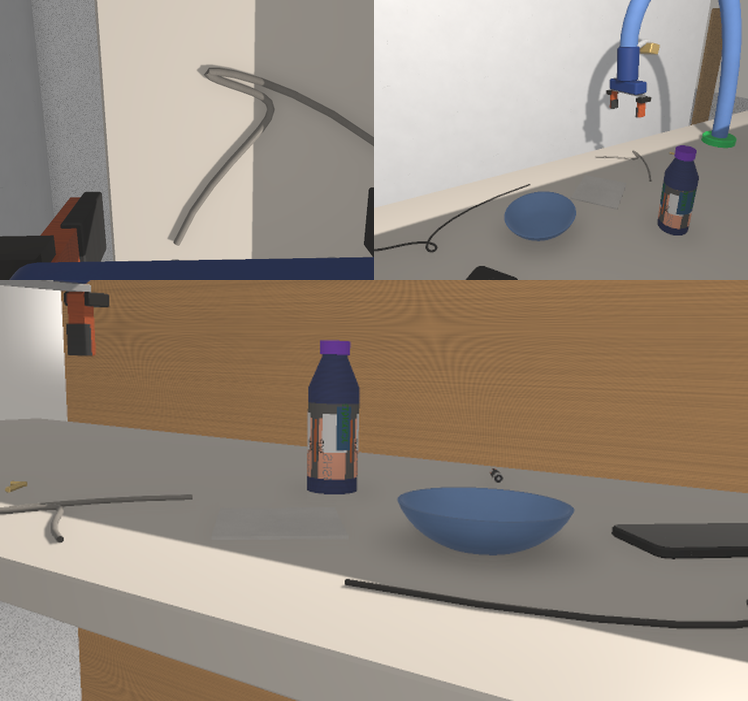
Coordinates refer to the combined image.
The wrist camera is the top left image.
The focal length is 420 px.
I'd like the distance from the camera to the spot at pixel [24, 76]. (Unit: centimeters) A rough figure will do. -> 100 centimeters
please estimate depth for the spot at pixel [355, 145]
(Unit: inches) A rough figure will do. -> 11 inches
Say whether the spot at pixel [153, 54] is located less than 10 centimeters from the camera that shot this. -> No
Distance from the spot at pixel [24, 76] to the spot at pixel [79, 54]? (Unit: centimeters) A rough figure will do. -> 15 centimeters
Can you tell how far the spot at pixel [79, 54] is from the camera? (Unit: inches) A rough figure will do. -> 43 inches
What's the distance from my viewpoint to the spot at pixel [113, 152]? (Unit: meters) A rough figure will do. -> 0.27 meters
